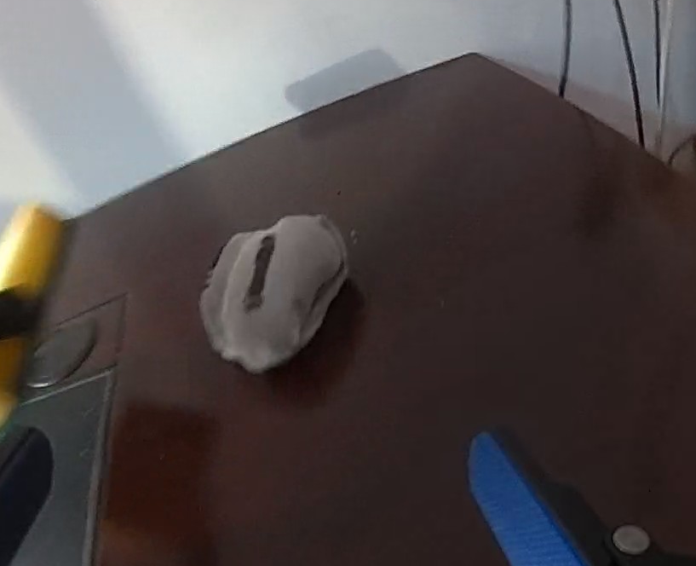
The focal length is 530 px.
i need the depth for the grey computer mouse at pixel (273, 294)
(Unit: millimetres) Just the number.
218

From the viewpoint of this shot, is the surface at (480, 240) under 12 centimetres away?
No.

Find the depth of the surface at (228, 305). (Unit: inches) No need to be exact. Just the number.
9

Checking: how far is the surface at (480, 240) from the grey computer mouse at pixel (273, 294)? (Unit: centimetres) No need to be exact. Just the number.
11

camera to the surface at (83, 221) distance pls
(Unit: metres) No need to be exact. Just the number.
0.45

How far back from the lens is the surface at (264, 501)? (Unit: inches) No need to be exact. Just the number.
7

